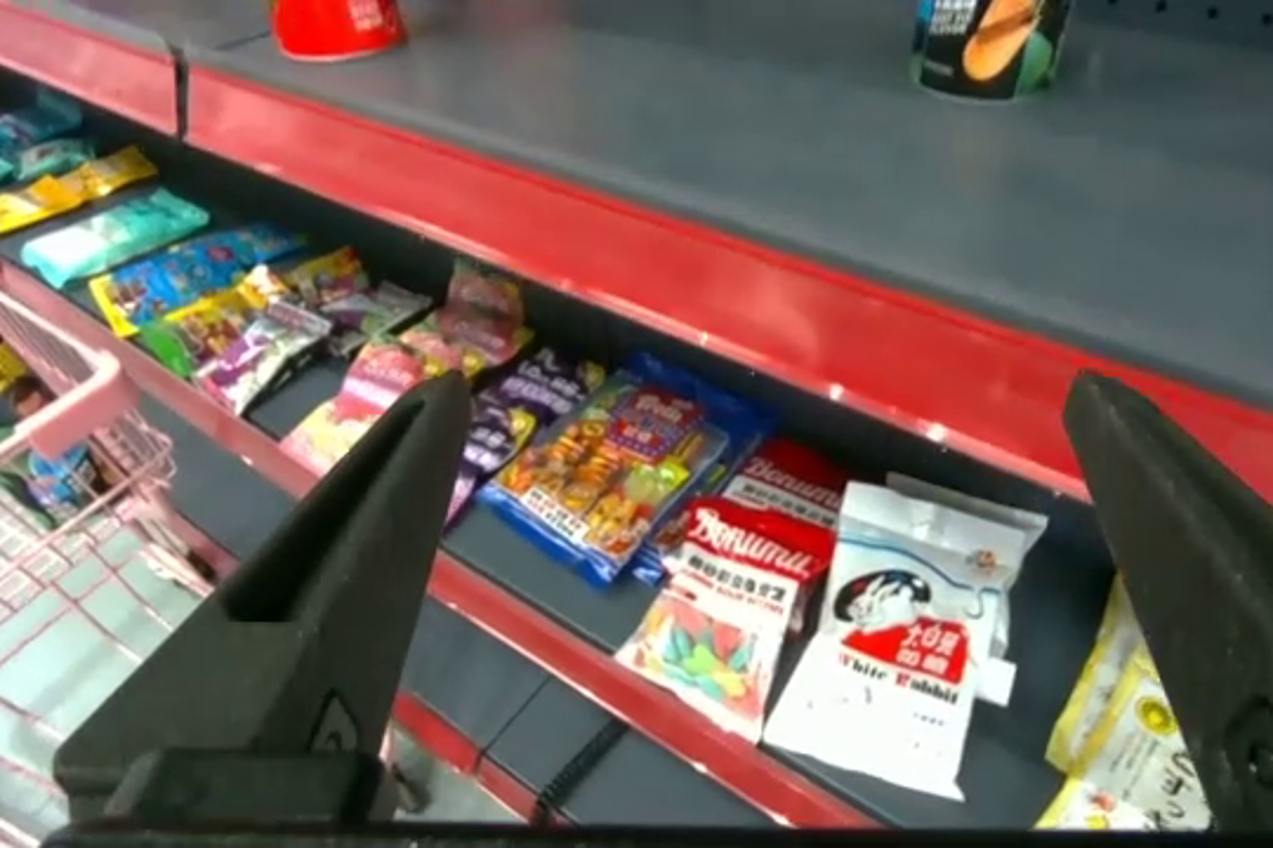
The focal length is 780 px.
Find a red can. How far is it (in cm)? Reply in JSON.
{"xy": [312, 38], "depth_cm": 39.3}
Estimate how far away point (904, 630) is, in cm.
57.8
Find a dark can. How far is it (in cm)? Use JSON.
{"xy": [986, 38], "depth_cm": 32.9}
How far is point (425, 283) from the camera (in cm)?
99.5
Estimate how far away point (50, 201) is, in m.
1.146
